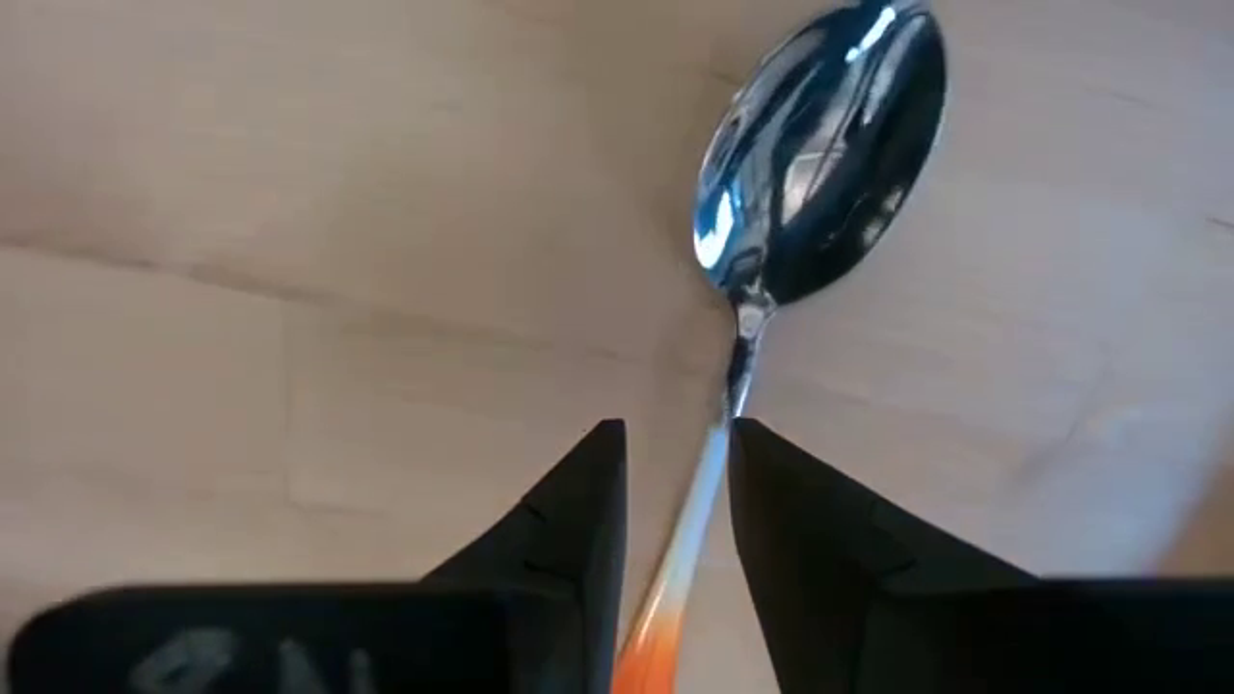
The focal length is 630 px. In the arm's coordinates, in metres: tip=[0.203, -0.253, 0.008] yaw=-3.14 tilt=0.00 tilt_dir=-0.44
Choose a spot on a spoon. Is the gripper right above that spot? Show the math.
Spoon: pixel (830, 126)
Going straight down, the gripper lands at: (663, 376)
Offset right in the image ≈ 0.027 m
Offset up in the image ≈ 0.054 m
Image right, in the arm's axes = (cos(yaw), sin(yaw)) = (cos(-3.14), sin(-3.14)) = (-1.000, -0.002)
Image up, in the arm's axes = (-sin(yaw), cos(yaw)) = (0.002, -1.000)
Move = offset right × image right + offset up × image up = 0.027 × (-1.000, -0.002) + 0.054 × (0.002, -1.000) = (-0.027, -0.054) m
Goal = tip + move = (0.203, -0.253) + (-0.027, -0.054) = (0.176, -0.307) m
Length of the move = √((-0.027)² + (-0.054)²) = 0.060 m
Lined up (within 0.02 m)? 0.060 ≥ 0.02, so no
